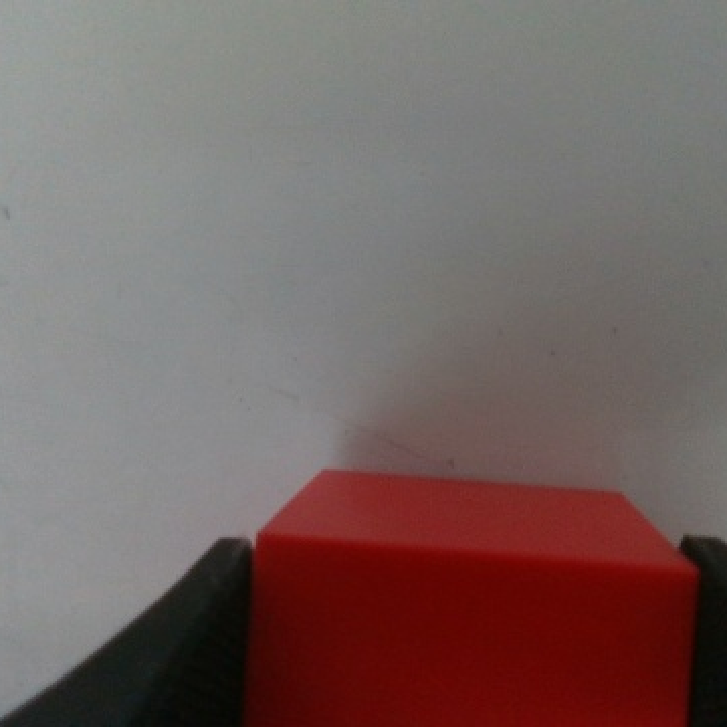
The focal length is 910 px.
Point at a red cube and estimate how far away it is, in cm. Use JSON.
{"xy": [471, 604], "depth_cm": 10.9}
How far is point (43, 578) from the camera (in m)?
0.16
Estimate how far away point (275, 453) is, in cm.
15.6
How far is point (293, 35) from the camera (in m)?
0.15
